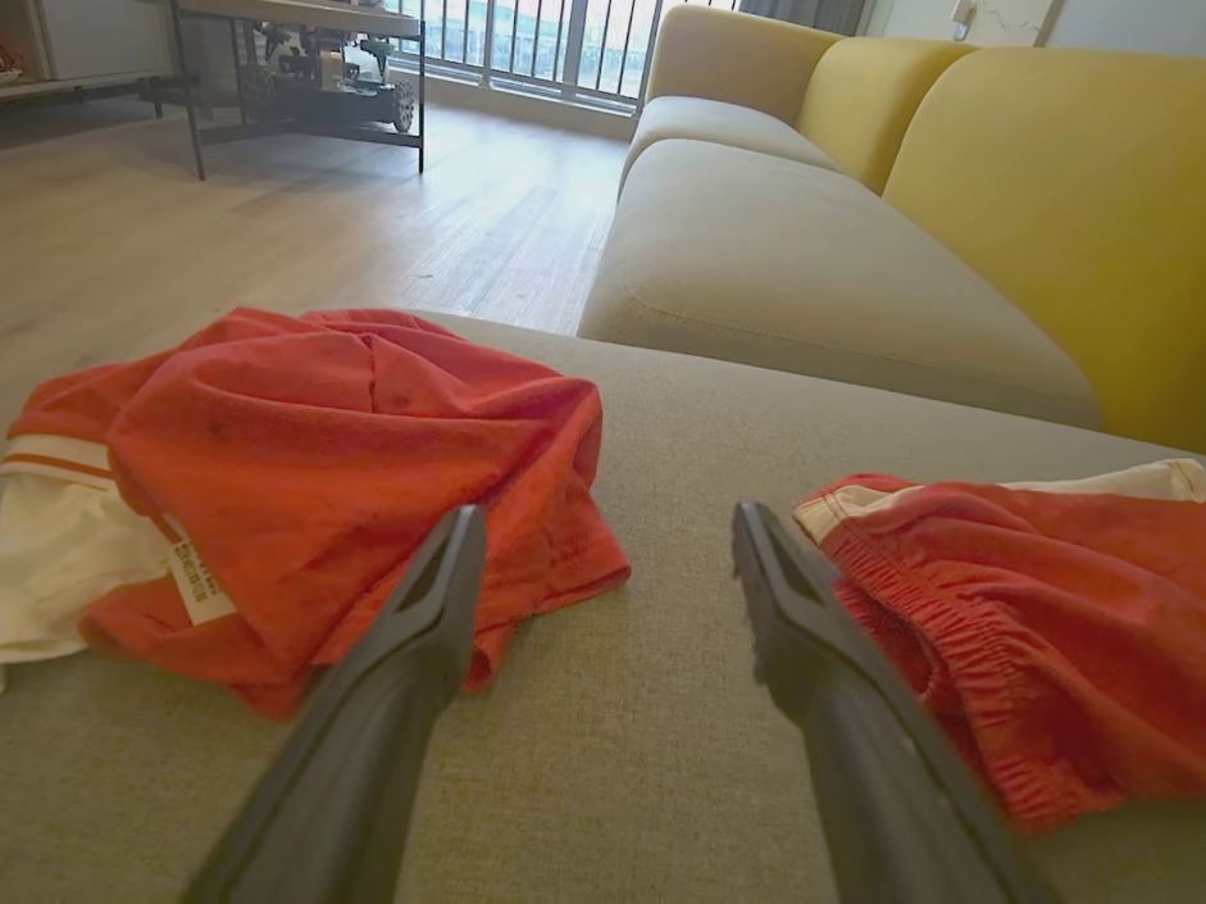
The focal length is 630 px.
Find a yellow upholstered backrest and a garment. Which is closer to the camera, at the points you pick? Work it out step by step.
Yellow upholstered backrest: at (1177, 196), depth ≈ 66.8 cm
Garment: at (289, 440), depth ≈ 20.4 cm
Depths: 20.4 < 66.8
Closer to the camera: garment
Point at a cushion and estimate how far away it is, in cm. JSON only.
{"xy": [767, 271], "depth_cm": 69.6}
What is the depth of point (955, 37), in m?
1.944
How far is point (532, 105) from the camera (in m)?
3.543
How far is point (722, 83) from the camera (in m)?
2.541
